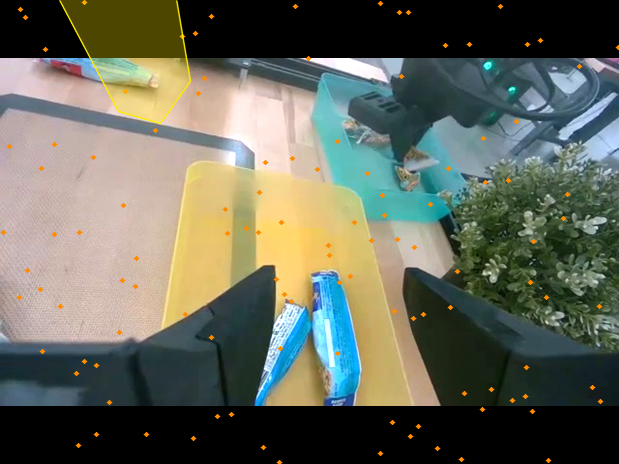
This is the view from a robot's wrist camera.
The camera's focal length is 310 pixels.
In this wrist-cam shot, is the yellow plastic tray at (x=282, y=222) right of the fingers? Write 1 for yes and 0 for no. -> 0
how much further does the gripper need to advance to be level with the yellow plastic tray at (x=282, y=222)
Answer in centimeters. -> About 26.6 centimeters
